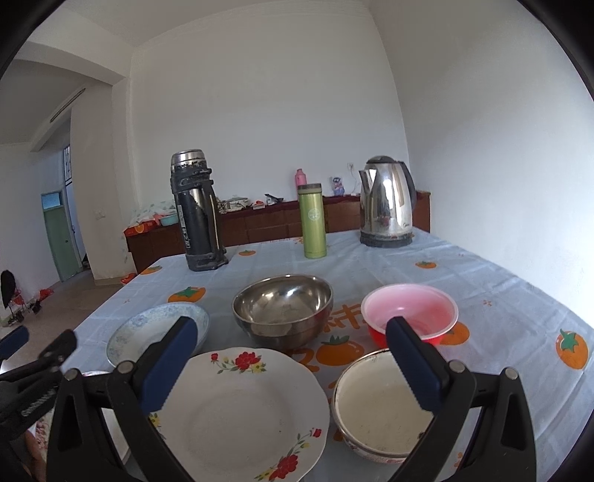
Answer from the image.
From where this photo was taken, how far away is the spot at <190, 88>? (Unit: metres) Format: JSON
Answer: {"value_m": 2.17}
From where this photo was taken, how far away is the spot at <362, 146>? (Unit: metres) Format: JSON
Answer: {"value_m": 2.40}
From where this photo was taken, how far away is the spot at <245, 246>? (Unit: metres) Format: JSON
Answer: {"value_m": 0.77}
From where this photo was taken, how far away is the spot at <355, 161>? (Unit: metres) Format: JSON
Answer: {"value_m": 2.46}
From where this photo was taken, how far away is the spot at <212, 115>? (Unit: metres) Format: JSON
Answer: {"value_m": 2.30}
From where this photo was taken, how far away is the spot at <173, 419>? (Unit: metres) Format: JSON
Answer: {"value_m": 0.16}
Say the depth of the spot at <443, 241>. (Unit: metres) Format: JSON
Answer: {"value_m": 0.56}
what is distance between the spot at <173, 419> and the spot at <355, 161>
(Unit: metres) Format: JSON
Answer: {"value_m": 2.76}
